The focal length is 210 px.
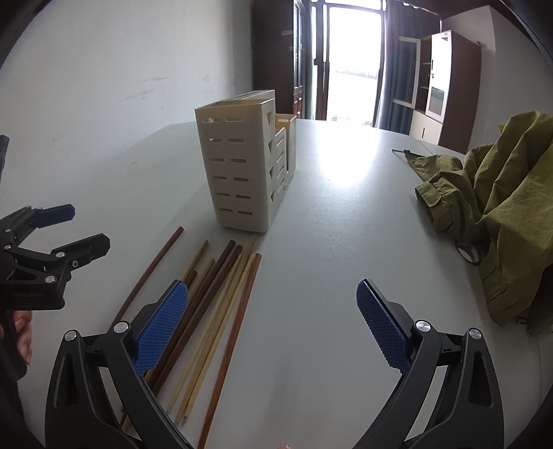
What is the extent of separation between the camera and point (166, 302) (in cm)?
8.3

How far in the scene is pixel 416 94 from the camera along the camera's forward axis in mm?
1842

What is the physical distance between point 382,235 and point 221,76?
1.668m

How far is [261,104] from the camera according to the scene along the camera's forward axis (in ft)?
0.589

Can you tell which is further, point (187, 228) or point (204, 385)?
point (187, 228)

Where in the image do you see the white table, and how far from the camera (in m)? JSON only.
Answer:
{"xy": [328, 276], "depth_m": 0.227}

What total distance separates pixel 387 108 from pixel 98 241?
319.2cm

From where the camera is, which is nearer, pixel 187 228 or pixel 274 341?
pixel 274 341

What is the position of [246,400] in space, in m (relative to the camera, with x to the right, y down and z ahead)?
(-0.025, 0.144, 0.131)

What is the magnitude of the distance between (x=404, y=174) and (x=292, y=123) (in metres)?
0.294

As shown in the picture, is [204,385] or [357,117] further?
[357,117]

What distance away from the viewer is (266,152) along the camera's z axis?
0.727 feet

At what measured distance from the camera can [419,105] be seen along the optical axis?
1862mm

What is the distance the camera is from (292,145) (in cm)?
36.2

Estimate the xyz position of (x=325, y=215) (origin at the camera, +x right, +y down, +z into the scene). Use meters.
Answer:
(0.071, -0.016, 0.308)

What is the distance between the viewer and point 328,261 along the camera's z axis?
0.245m

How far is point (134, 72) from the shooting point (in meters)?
0.606

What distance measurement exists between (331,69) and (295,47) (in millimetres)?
1111
